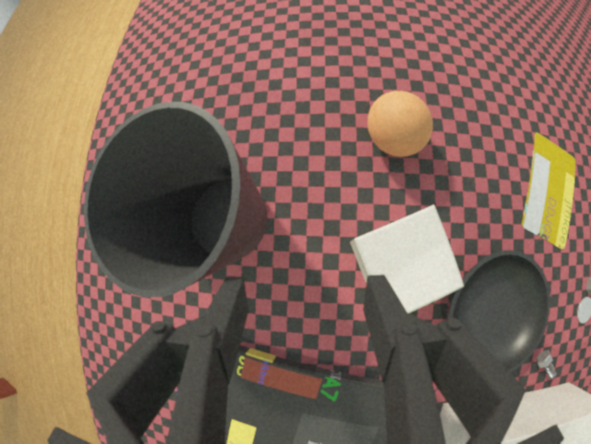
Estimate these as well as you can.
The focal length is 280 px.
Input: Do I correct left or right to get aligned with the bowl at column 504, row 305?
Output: For the bowl at column 504, row 305, it's right.
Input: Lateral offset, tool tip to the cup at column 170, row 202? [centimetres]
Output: Probably 8.8 centimetres left.
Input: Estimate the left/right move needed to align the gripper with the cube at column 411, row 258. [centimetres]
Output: About 5.4 centimetres right.
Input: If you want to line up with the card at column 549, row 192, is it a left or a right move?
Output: My answer: right.
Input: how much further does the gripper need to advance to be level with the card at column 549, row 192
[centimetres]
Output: 7.4 centimetres from the fingertips.
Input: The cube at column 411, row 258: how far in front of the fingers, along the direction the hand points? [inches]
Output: That'd be 1.1 inches.
